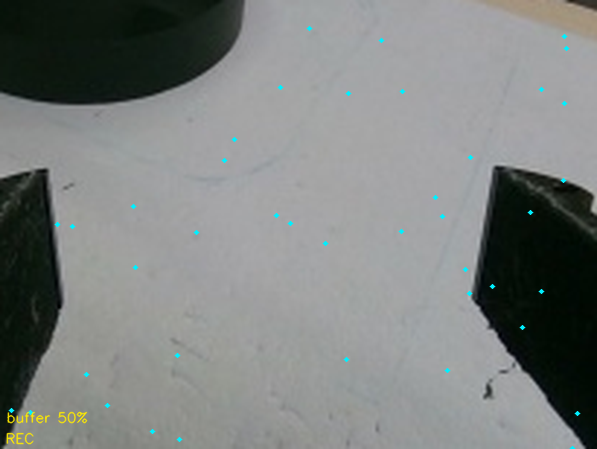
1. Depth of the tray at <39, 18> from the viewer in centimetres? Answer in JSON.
{"answer_cm": 29.3}
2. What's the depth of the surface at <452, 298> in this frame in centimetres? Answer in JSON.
{"answer_cm": 22.2}
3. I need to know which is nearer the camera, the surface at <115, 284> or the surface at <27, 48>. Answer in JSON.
{"answer": "surface at <115, 284>"}
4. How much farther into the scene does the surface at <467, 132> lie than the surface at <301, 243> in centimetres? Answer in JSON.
{"answer_cm": 5.7}
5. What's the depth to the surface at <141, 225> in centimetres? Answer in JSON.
{"answer_cm": 22.1}
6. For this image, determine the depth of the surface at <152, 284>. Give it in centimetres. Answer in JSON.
{"answer_cm": 20.5}
